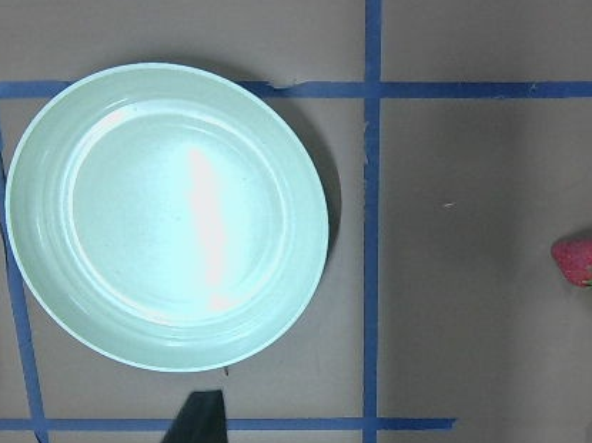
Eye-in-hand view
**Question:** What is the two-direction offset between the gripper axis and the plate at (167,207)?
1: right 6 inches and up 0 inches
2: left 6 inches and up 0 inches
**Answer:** 2: left 6 inches and up 0 inches

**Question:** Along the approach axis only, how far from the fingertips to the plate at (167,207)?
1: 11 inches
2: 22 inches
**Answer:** 1: 11 inches

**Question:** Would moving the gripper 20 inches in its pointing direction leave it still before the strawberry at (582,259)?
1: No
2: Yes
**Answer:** 1: No

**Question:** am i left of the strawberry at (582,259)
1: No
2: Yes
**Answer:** 2: Yes

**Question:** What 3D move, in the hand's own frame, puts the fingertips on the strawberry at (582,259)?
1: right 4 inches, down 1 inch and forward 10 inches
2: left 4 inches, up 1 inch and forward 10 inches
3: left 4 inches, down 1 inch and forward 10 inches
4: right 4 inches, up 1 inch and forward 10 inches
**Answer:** 1: right 4 inches, down 1 inch and forward 10 inches

